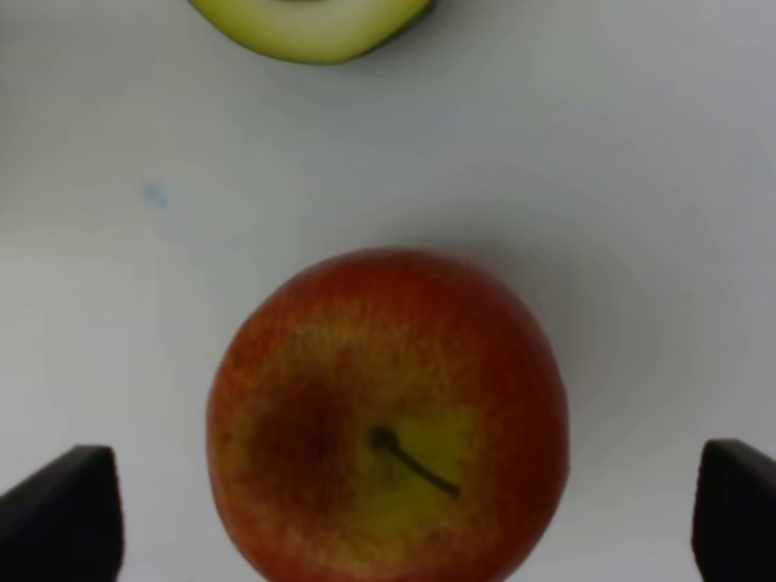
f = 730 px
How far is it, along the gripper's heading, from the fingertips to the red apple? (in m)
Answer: 0.023 m
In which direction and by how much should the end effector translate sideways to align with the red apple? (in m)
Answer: Left by 0.005 m
